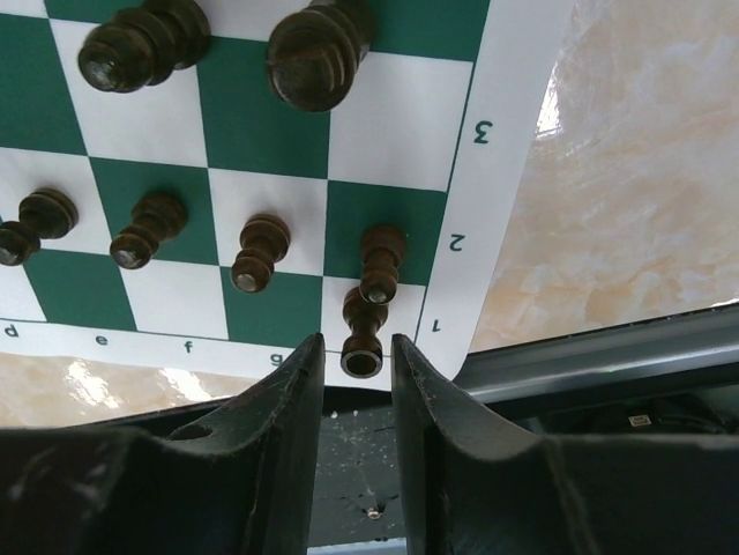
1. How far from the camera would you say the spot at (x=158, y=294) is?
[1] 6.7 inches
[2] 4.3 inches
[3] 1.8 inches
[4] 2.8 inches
[1]
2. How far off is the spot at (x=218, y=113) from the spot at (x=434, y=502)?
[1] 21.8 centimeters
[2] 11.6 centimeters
[2]
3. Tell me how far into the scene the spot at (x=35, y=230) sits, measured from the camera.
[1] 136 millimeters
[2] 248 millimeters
[1]
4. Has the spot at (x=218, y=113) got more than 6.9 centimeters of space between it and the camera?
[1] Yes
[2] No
[1]
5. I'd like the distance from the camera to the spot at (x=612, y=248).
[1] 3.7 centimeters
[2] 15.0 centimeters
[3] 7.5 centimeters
[2]
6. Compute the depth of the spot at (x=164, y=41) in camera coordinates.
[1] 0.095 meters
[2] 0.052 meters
[1]
